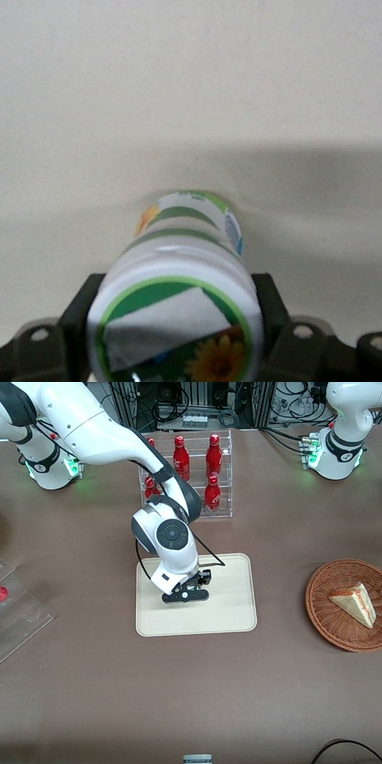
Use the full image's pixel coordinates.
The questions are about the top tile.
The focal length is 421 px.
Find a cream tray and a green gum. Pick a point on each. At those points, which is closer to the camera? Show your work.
Cream tray: pixel (203, 45), depth: about 19.9 cm
Green gum: pixel (182, 247), depth: about 12.9 cm
Compare the depths: 12.9 < 19.9
Answer: green gum
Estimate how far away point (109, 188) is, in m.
0.212
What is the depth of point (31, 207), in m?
0.216
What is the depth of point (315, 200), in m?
0.206
